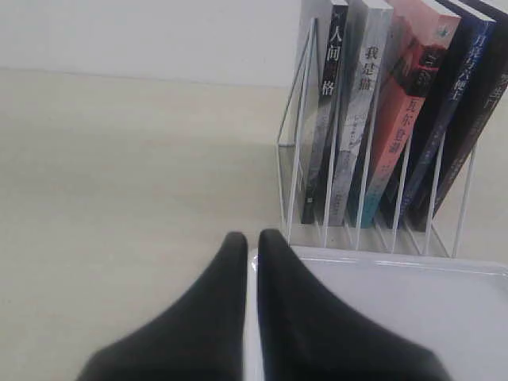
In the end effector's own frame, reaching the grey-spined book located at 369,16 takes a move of 8.1 centimetres right, 7.8 centimetres up and 19.7 centimetres forward.
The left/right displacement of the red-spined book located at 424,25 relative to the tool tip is 12.5 centimetres right.
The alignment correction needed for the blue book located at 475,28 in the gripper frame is 15.8 centimetres right and 7.0 centimetres up.
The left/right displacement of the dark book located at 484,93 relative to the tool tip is 19.4 centimetres right.
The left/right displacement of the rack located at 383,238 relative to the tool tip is 12.7 centimetres right.
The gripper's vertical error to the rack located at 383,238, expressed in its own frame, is 12.3 centimetres down.
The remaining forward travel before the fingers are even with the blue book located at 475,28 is 20.1 centimetres.
